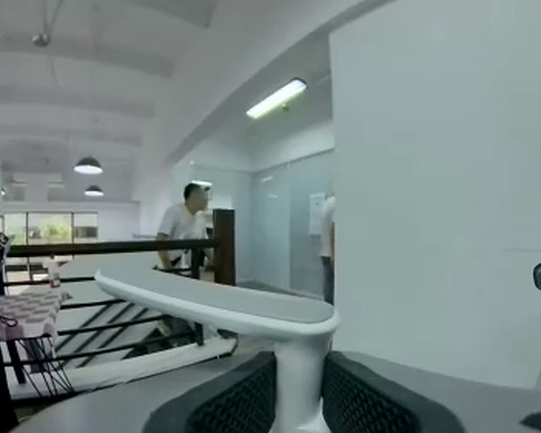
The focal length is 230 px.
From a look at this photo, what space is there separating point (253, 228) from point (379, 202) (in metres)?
4.146

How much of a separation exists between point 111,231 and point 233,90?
6518 mm

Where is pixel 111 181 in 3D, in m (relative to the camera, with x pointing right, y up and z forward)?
(-4.530, 1.079, 6.105)

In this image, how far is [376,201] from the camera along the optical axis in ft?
2.725

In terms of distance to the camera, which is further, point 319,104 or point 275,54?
point 319,104

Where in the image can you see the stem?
(296, 387)

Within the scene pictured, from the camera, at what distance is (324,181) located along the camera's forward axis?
343.3 cm

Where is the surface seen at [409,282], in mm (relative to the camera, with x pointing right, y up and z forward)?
(484, -227, 709)

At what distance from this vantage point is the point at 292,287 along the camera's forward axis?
3912mm

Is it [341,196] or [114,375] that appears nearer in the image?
[341,196]

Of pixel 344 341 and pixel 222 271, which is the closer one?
pixel 344 341

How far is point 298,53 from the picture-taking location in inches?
48.37

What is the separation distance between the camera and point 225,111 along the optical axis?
6.484 feet

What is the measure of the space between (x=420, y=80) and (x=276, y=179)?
12.015 ft

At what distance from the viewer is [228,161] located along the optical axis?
4669 mm

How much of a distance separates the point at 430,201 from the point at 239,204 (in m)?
4.376

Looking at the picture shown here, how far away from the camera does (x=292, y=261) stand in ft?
12.926

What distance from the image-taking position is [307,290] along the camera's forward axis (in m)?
3.614
